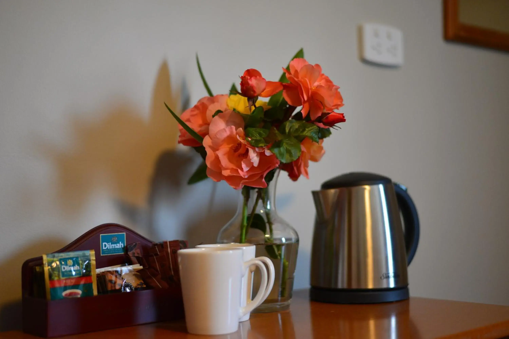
how far away is the surface at (358, 8) from the camera in this shot
Options: 145.4 cm | 278.3 cm | 39.7 cm | 76.0 cm
145.4 cm
Estimate the distance between the camera and the white ceramic mug at pixel (216, 288).
Options: 92.1 cm | 190.4 cm
92.1 cm
Is the kettle lid at pixel (355, 180) nearer the camera than the green tea sachet at pixel (69, 274), or is it the reverse?
Options: the kettle lid | the green tea sachet
the green tea sachet
Would you say the bouquet of flowers at pixel (262, 128) sits under 140 cm away from the camera?
Options: Yes | No
Yes
camera to the clear glass vase at pixel (266, 241) distance pls
Options: 73.1 cm | 107.4 cm
107.4 cm
Camera-to-stainless steel electric kettle at pixel (362, 240) range?
Options: 112.6 cm | 63.0 cm
112.6 cm
What's the length of the vector from the white ceramic mug at pixel (216, 288) to the clear glass vase at pixel (266, 241)?
Options: 33.3 cm | 17.2 cm
17.2 cm
From the bouquet of flowers at pixel (262, 128), how far is the surface at (348, 194)?
Options: 50.9 cm | 18.9 cm | 83.6 cm | 31.0 cm
18.9 cm
